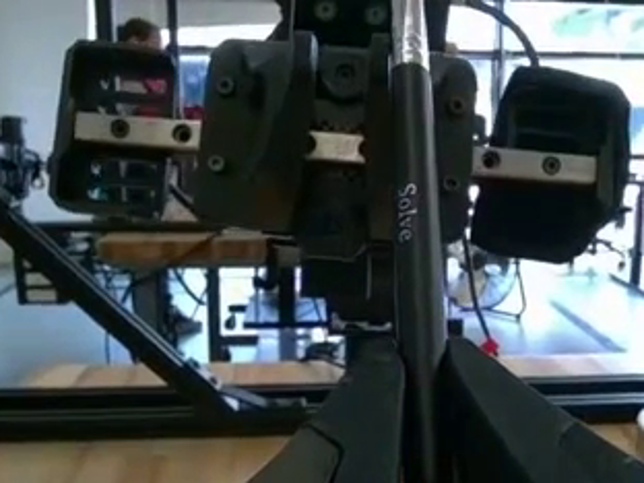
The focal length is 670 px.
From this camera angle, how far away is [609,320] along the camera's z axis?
3661 millimetres

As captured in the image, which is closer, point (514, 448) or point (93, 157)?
point (514, 448)

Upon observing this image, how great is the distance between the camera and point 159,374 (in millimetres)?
571

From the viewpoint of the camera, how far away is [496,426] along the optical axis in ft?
0.239

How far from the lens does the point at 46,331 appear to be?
2934 mm

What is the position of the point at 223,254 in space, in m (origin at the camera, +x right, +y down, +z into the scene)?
(-0.228, 0.032, 1.606)

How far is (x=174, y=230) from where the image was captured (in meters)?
1.689

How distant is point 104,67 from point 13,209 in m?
0.372

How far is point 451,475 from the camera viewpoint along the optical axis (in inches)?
3.57

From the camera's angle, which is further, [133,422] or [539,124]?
[133,422]

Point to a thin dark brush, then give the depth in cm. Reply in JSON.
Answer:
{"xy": [411, 203], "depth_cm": 11.1}

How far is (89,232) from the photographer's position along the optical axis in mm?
1695

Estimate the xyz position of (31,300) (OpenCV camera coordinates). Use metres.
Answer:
(-0.718, 0.147, 1.713)

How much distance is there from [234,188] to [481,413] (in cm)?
13.5

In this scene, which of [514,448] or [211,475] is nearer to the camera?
[514,448]

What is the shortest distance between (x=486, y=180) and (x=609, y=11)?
15.694 feet

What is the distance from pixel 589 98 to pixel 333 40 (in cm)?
9.3

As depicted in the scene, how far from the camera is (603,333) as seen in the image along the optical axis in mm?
3454
